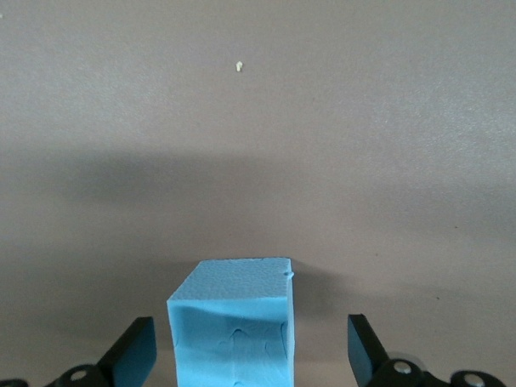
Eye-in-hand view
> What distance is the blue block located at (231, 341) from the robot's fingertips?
Approx. 20 millimeters
